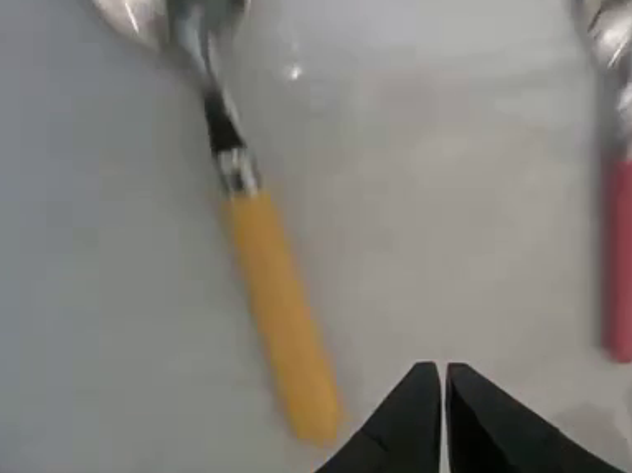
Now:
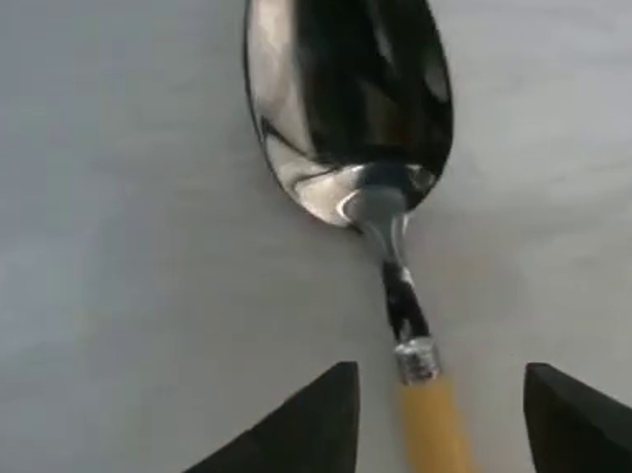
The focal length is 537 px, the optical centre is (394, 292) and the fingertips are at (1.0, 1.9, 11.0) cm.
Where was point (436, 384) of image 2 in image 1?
[257, 198]
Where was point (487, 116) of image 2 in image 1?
out of view
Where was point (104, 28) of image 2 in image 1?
out of view
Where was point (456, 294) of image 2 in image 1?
[272, 122]
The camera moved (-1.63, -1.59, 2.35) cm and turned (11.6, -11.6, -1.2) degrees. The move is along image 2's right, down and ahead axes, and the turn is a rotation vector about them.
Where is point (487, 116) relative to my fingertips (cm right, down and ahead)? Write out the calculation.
Match in image 1: out of view, so can't triangulate
Depth ≈ 11.6 cm
Right of the camera = (x − centre x) × depth / focal length = (487 − 394) × 11.6 / 537 = 2.0 cm
Down from the camera = (y − centre y) × depth / focal length = (116 − 292) × 11.6 / 537 = -3.8 cm
From the fingertips = (right, down, depth) − fingertips = (2.0, -3.8, 11.6) − (1.0, 1.9, 11.0) = (1.0, -5.7, 0.6) cm
Between the fingers? no
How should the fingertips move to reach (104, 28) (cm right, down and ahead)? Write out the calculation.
Match in image 1: out of view, so can't triangulate
Depth ≈ 10.2 cm
Right of the camera = (x − centre x) × depth / focal length = (104 − 394) × 10.2 / 537 = -5.5 cm
Down from the camera = (y − centre y) × depth / focal length = (28 − 292) × 10.2 / 537 = -5.0 cm
From the fingertips = (right, down, depth) − fingertips = (-5.5, -5.0, 10.2) − (1.0, 1.9, 11.0) = (-6.5, -6.9, -0.8) cm
Between the fingers? no
